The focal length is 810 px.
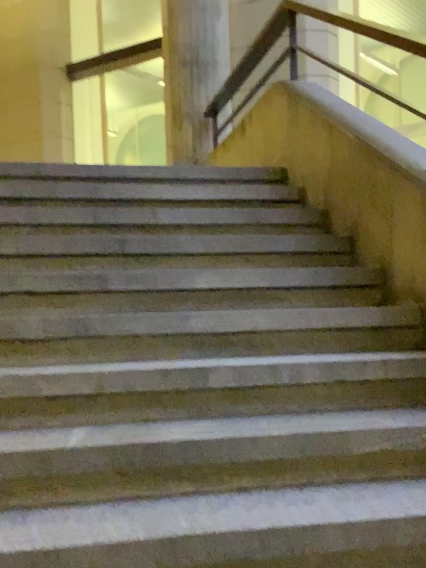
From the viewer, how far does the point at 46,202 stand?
3675mm

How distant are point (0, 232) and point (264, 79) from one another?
2.17 metres

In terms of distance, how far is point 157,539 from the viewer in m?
1.64

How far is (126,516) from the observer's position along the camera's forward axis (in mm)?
1685

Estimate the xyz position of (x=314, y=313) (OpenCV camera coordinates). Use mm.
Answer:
(349, 101, 2796)

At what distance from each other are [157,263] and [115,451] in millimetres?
1242

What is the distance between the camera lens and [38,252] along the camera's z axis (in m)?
3.11

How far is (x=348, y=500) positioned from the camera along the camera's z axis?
5.85ft

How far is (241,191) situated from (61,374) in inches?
76.8

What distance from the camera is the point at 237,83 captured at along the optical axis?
16.7 ft

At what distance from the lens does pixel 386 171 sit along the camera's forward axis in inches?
123

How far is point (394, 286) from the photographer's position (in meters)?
3.01

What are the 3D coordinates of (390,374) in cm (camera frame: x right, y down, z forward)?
(56, 29, 253)

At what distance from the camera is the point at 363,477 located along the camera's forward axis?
2043 millimetres

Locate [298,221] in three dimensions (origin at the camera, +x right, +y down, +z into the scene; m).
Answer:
(0.39, -0.29, 3.74)

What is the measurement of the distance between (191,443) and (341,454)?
15.7 inches

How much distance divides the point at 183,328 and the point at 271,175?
1.86 metres
